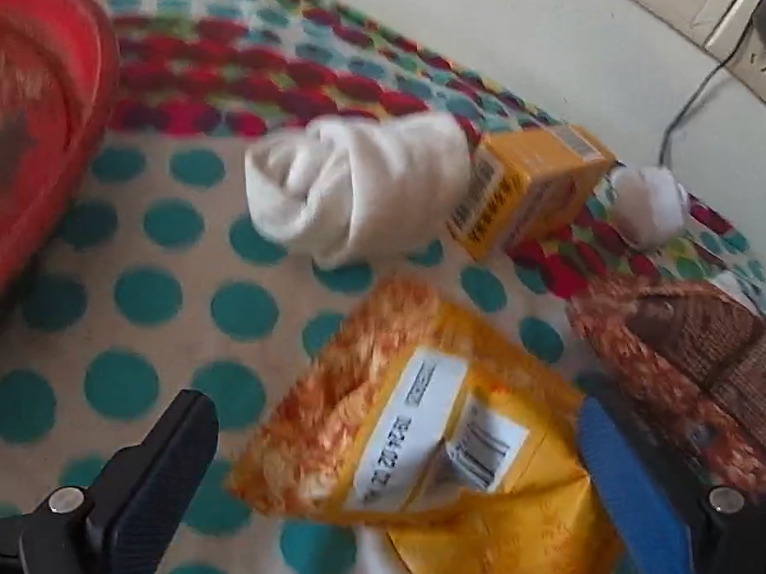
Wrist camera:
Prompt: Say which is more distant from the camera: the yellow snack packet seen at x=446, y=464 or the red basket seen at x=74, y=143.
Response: red basket

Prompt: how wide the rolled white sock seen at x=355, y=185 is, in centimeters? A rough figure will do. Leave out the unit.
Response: 5

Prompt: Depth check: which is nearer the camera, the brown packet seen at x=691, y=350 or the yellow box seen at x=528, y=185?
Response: brown packet

